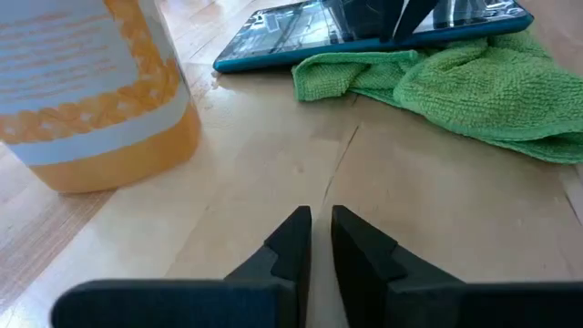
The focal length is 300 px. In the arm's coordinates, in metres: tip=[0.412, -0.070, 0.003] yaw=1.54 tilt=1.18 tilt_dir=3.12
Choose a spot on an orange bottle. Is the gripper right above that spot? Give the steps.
Orange bottle: pixel (86, 91)
Going straight down, the gripper lands at: (320, 233)
Error right in the picture: about -0.089 m
Error up in the picture: about 0.033 m
Picture right, in the arm's axes = (cos(yaw), sin(yaw)) = (cos(1.54), sin(1.54)) = (0.031, 1.000)
Picture up, in the arm's axes = (-sin(yaw), cos(yaw)) = (-1.000, 0.031)
Move = error right * picture right + error up * picture up = -0.089 * (0.031, 1.000) + 0.033 * (-1.000, 0.031) = (-0.036, -0.088) m
Target = tip + move = (0.412, -0.070) + (-0.036, -0.088) = (0.376, -0.158) m
Distance to move = sqrt((-0.036)^2 + (-0.088)^2) = 0.095 m
Lined up (within 0.02 m)? 0.095 >= 0.02, so no
